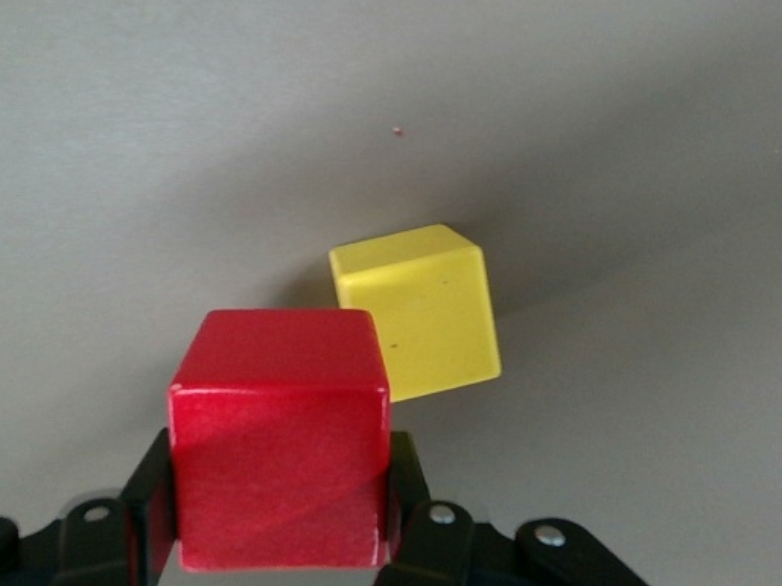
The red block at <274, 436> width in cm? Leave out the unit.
5.1

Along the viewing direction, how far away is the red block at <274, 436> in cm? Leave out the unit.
13.4

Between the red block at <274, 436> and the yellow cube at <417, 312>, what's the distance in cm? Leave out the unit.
9.1

